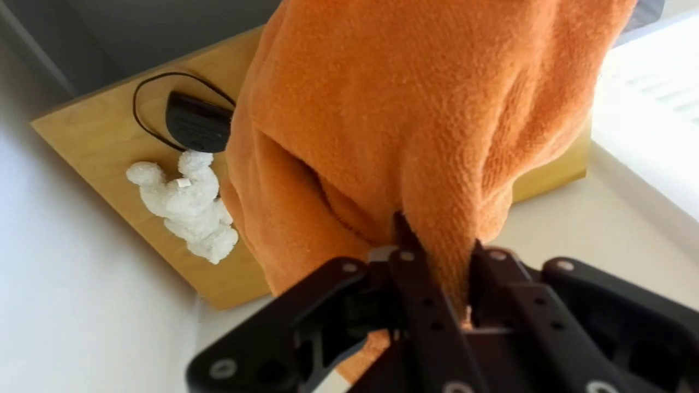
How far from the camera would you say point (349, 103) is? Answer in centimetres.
Its depth is about 14.7 centimetres.
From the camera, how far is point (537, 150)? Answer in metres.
Roughly 0.153 metres from the viewpoint.
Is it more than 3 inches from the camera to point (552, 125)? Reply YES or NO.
YES
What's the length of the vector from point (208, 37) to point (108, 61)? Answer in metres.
About 0.174 metres apart.
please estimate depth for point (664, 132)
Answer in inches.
30.1 inches.
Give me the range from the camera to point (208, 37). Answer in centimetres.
The depth is 72.2 centimetres.
